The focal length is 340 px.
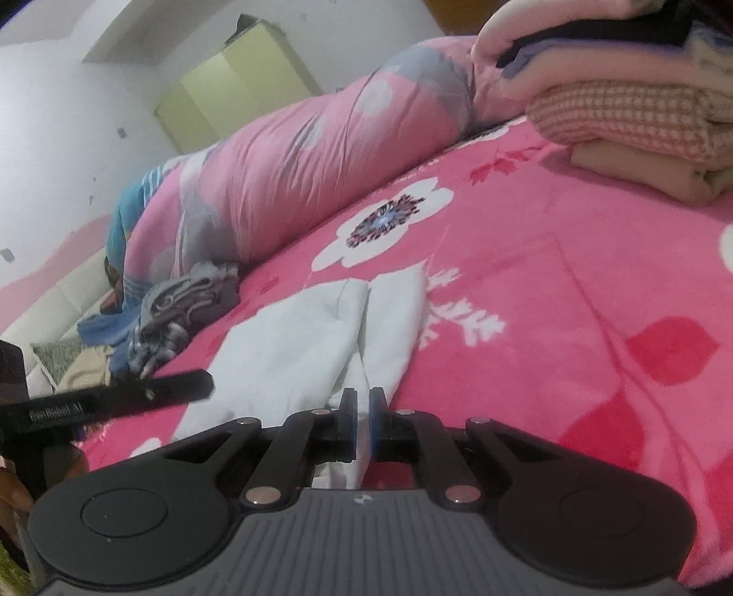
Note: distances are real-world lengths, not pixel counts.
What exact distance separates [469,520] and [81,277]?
1647mm

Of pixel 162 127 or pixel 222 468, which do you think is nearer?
pixel 222 468

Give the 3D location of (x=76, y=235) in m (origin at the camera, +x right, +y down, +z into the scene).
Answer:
(-1.369, -0.377, 1.153)

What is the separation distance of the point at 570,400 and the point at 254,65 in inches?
95.11

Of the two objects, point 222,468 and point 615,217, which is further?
point 615,217

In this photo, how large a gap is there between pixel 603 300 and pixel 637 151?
0.597 ft

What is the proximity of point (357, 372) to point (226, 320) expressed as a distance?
0.444 m

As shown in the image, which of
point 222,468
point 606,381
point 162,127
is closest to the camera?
point 222,468

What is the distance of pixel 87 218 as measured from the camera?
1.249 metres

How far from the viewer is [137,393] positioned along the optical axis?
0.488 ft

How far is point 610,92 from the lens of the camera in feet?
0.626

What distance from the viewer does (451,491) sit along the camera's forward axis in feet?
0.185

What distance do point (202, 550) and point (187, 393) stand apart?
0.500 ft

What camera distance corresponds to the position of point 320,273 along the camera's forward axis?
0.488m

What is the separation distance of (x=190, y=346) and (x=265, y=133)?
49.4 centimetres

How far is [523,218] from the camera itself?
29.9 centimetres

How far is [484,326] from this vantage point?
0.677ft

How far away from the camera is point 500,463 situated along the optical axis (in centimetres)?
6.5

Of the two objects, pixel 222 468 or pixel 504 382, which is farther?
pixel 504 382

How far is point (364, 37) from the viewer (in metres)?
1.830

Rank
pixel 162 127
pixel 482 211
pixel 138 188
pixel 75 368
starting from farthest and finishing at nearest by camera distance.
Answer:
1. pixel 162 127
2. pixel 138 188
3. pixel 75 368
4. pixel 482 211

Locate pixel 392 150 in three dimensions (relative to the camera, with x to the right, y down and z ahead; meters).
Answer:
(0.055, -0.338, 0.640)

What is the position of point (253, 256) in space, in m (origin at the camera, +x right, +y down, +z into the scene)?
(-0.253, -0.132, 0.734)
